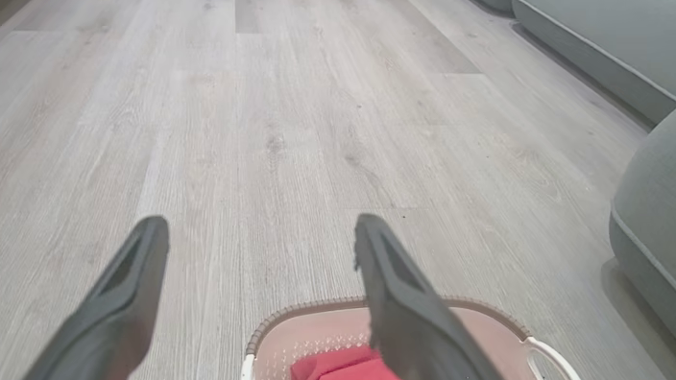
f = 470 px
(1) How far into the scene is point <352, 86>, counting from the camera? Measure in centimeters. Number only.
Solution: 133.6
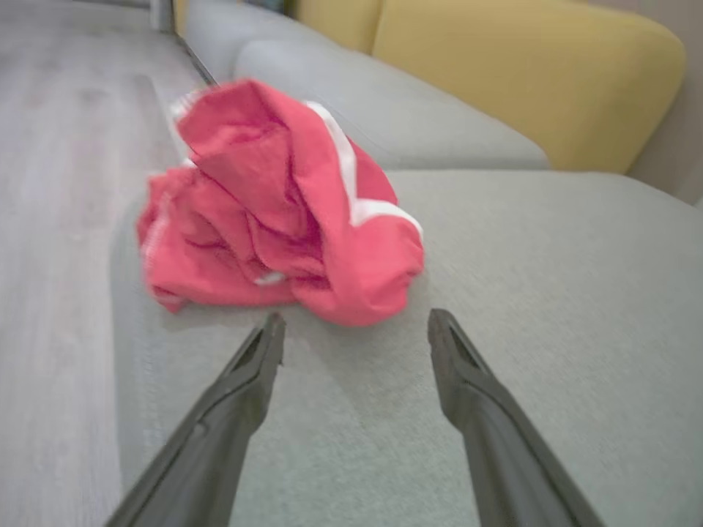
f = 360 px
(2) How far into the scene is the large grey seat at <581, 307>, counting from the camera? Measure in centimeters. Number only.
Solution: 36.2
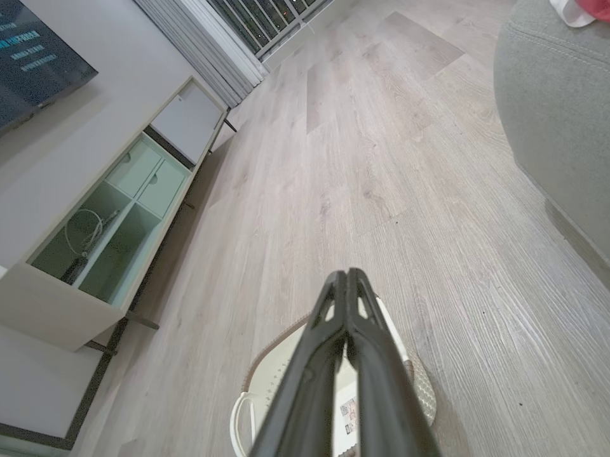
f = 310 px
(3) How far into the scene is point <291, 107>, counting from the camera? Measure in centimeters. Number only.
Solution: 223.5
